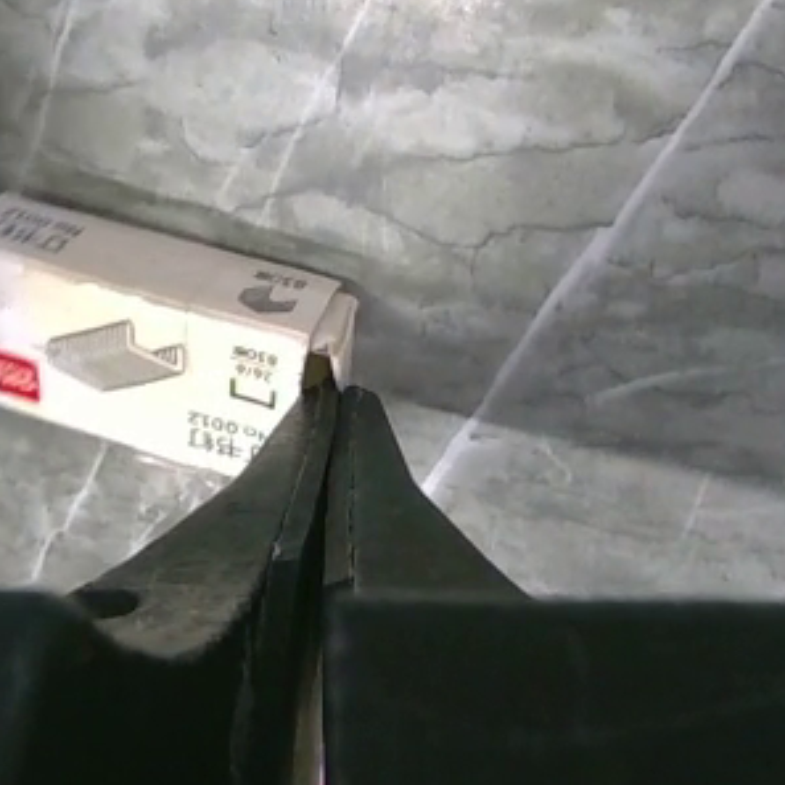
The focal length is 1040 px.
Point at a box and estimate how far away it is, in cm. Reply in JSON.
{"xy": [159, 344], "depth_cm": 14.6}
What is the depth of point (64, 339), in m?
0.15
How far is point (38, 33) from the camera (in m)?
0.14
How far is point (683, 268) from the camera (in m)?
0.13
